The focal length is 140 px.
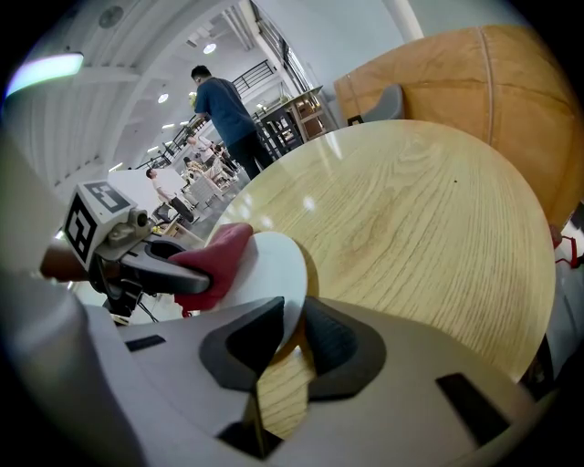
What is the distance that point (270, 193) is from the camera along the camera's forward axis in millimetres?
286

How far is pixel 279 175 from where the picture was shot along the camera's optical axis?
0.34 meters

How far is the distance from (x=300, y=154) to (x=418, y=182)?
1.056 ft

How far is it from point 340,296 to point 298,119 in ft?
7.06

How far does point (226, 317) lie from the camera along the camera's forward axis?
0.07 meters

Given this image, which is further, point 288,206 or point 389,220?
point 288,206

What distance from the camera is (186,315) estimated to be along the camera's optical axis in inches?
5.40

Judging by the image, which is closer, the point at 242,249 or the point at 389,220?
the point at 389,220

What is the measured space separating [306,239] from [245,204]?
0.737 ft

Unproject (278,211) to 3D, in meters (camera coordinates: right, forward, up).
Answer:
(-0.025, 0.223, 0.029)

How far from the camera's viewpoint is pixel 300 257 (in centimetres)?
13.2

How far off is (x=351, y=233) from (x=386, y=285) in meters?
0.06

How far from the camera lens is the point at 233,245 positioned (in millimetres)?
174

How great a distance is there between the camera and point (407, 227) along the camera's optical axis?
0.10 meters

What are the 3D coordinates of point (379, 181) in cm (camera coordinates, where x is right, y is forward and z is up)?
(10.9, 15.4, 6.2)

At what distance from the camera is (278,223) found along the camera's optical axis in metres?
0.20

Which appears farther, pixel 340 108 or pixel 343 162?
pixel 340 108
